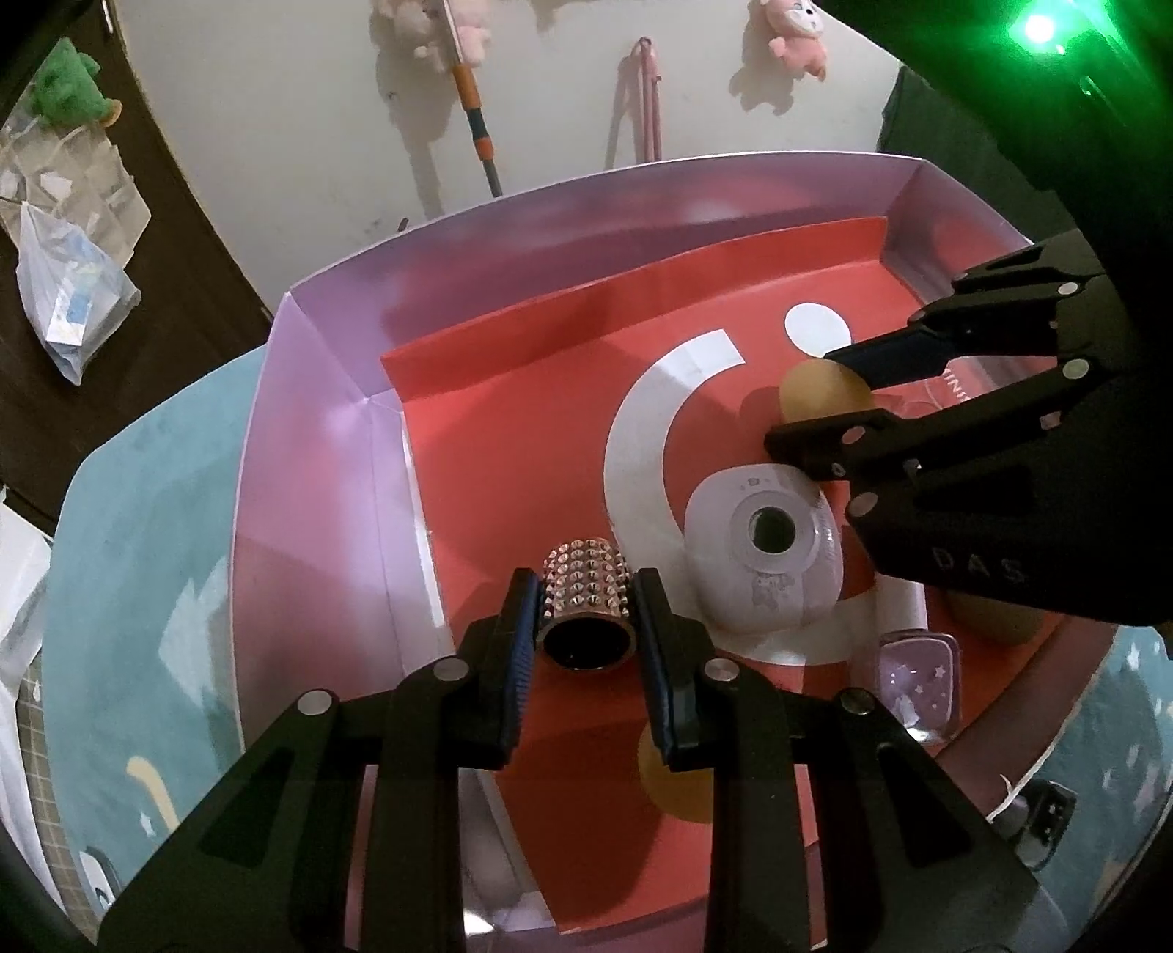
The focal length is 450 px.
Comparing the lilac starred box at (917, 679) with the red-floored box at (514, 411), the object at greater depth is the red-floored box.
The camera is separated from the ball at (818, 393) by 14.1 cm.
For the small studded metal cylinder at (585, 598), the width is 2.0 cm.
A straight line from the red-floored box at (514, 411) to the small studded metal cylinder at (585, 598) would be 8.8 cm long.
